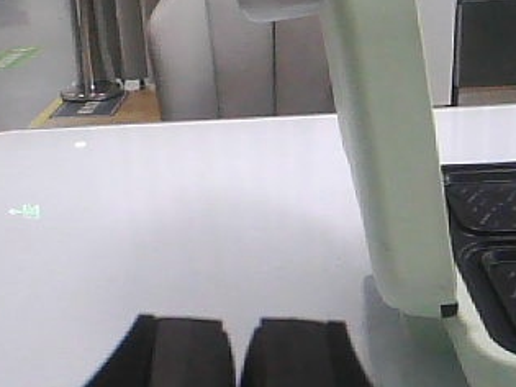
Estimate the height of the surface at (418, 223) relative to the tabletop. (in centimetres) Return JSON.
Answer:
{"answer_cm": 13.1}
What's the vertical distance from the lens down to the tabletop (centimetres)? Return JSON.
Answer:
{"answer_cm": 26.7}
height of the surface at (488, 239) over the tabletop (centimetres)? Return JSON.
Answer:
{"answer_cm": 5.9}
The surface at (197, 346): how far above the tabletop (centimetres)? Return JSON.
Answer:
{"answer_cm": 20.9}
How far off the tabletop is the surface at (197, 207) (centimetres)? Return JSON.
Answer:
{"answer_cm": 0.0}
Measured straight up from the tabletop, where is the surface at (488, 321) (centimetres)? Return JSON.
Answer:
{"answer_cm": 5.8}
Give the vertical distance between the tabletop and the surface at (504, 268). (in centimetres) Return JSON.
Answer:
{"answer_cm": 5.4}
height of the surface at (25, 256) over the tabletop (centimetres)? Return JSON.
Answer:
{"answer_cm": 0.0}
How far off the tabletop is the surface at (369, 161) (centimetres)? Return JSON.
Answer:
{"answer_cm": 15.7}
